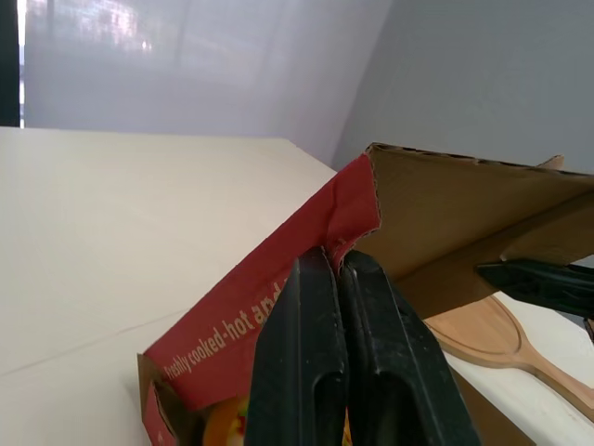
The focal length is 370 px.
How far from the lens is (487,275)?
221 mm

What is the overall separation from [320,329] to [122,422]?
20.6 centimetres

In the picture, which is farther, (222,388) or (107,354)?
(107,354)

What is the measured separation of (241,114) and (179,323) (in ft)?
2.31

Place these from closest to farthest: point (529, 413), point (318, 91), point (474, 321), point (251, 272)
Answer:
point (251, 272)
point (529, 413)
point (474, 321)
point (318, 91)

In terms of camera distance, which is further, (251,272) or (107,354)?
(107,354)

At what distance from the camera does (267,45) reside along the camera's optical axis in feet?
2.51

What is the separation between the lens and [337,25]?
823mm

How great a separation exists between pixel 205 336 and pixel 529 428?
1.126 feet

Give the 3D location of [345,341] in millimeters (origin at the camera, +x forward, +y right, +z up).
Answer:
(66, 9, -21)

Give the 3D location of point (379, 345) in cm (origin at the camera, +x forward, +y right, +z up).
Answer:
(6.0, 1.3, -2.0)

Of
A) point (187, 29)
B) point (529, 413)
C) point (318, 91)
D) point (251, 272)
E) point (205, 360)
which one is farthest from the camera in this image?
point (318, 91)

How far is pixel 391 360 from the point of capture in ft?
0.19

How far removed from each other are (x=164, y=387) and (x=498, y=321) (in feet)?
1.39

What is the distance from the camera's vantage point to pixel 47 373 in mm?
223

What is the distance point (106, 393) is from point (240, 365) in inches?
5.38

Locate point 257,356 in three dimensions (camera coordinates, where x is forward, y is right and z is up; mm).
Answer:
(62, -7, -22)

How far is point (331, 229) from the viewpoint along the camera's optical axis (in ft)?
0.30

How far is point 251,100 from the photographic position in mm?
799

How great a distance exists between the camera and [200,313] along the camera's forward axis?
0.15m

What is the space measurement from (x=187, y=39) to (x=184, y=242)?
47.4cm

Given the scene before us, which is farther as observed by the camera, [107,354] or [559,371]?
[559,371]

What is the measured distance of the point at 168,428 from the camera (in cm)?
18.3
